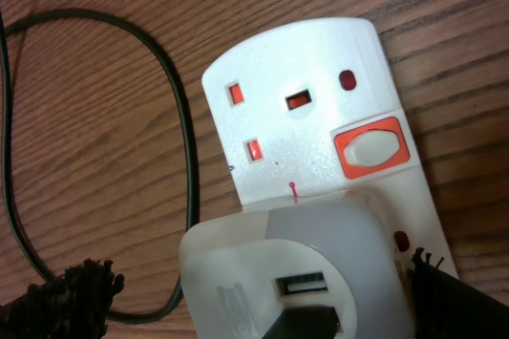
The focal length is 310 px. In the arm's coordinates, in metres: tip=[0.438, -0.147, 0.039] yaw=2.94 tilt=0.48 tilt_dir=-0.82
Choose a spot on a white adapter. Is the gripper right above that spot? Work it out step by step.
White adapter: pixel (318, 144)
Where the gripper would land: (261, 279)
Offset right in the image: about 0.011 m
Offset up in the image: about 0.040 m
Image right, in the arm's axes = (cos(yaw), sin(yaw)) = (cos(2.94), sin(2.94)) = (-0.980, 0.200)
Image up, in the arm's axes = (-sin(yaw), cos(yaw)) = (-0.200, -0.980)
Move = offset right * image right + offset up * image up = 0.011 * (-0.980, 0.200) + 0.040 * (-0.200, -0.980) = (-0.019, -0.037) m
New position = tip + move = (0.438, -0.147) + (-0.019, -0.037) = (0.419, -0.184) m
Length of the move = sqrt((-0.019)^2 + (-0.037)^2) = 0.042 m
Lined up (within 0.02 m)? 0.042 >= 0.02, so no
